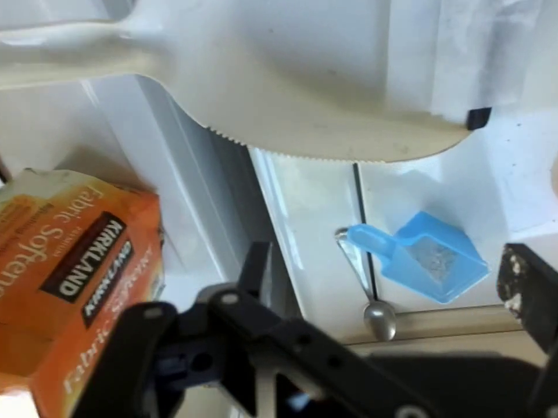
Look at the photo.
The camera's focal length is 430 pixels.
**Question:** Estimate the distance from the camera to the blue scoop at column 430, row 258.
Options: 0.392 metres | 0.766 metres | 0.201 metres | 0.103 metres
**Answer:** 0.392 metres

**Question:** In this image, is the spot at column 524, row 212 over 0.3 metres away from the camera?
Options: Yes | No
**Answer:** Yes

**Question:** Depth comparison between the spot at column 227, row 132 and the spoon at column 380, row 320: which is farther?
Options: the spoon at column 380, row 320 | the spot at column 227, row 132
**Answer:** the spoon at column 380, row 320

